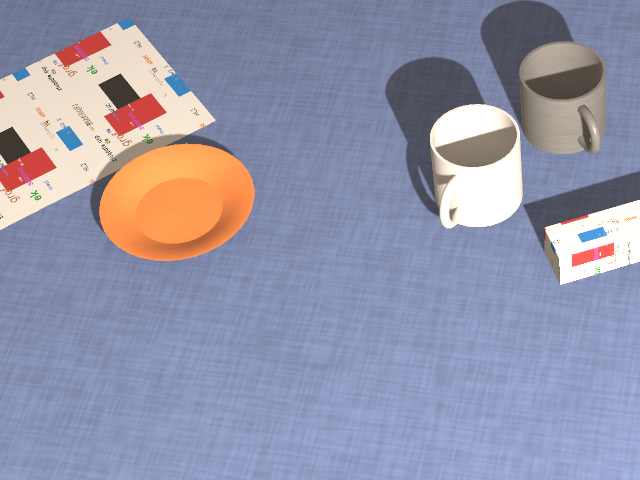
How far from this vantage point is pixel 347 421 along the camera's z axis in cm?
177.4

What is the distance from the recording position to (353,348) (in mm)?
1830

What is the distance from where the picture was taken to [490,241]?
1.90 metres

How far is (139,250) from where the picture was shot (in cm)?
192.4

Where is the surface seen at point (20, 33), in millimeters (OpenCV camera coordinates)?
(-348, -240, 2188)

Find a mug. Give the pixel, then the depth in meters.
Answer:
(560, 81), 2.005 meters

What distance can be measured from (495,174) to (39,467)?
526 mm

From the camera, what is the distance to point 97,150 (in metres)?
2.05

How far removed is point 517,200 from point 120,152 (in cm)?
44.0

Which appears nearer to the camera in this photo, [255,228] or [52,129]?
[255,228]

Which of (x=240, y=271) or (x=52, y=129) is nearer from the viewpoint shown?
(x=240, y=271)

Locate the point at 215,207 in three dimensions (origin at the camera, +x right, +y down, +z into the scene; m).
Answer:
(-0.109, -0.034, 1.967)

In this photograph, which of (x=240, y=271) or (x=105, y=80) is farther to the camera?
(x=105, y=80)

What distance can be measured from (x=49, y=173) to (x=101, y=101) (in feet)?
0.38

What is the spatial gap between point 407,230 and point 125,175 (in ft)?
1.02

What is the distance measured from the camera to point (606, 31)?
6.820ft

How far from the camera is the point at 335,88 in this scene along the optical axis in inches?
81.44

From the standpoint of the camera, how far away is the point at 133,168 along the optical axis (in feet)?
6.56
